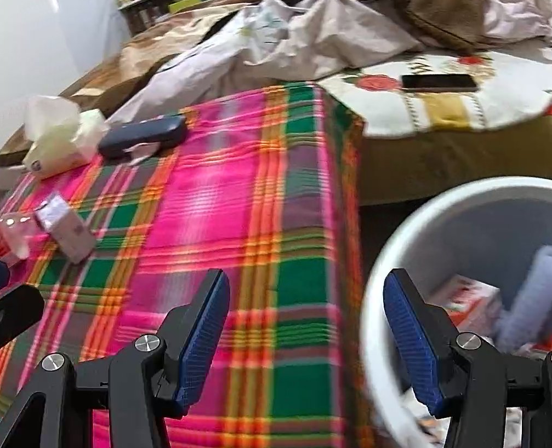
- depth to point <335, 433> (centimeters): 16
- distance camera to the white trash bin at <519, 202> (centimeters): 22
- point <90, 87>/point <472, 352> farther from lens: point <90, 87>
